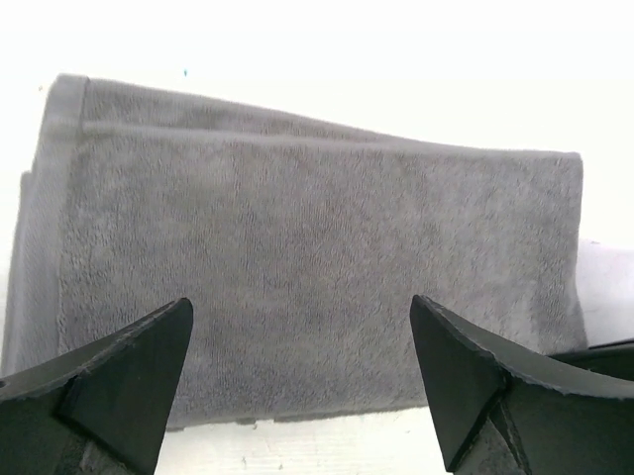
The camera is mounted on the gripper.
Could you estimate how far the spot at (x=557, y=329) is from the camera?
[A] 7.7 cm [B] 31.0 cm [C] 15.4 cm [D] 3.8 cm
B
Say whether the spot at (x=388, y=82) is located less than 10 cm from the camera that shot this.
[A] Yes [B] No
B
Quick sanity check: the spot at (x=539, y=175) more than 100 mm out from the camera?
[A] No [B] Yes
B
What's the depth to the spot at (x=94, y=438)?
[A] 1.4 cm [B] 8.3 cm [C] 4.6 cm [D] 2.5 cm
B
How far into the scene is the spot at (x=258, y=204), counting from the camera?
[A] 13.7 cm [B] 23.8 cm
B
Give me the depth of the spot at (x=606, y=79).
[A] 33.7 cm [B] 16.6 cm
A
